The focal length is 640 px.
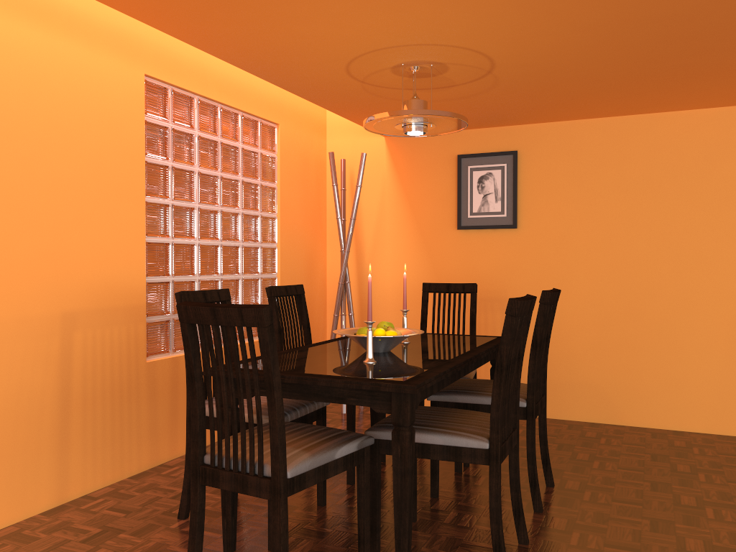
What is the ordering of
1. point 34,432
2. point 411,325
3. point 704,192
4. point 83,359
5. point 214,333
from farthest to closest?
point 411,325, point 704,192, point 83,359, point 34,432, point 214,333

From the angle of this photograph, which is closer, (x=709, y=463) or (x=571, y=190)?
(x=709, y=463)

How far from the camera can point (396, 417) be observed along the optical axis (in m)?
1.72

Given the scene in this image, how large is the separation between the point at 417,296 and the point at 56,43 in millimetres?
2434

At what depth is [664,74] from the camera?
9.01 feet

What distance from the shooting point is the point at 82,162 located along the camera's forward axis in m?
2.45

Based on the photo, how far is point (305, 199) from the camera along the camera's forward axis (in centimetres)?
401

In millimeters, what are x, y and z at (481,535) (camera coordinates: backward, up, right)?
(-2107, -856, 377)

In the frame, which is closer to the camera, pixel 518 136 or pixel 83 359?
pixel 83 359

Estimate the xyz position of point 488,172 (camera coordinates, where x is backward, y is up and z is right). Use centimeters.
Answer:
(-381, 62, 72)

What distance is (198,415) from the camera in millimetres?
1641

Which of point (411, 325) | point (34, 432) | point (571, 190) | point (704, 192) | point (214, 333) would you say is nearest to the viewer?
point (214, 333)

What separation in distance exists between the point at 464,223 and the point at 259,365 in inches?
85.3

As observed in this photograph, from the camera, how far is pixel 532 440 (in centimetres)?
231

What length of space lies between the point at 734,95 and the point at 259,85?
243cm

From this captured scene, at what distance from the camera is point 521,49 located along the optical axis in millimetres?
2434

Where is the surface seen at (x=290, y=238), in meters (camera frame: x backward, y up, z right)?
(-3.85, 0.23, -0.47)

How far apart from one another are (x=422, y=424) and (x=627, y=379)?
207cm

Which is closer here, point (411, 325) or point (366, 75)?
point (366, 75)

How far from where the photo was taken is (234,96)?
333 cm

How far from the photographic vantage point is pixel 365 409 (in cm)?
394

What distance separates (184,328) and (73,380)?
1.08 metres

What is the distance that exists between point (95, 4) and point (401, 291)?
7.66 feet
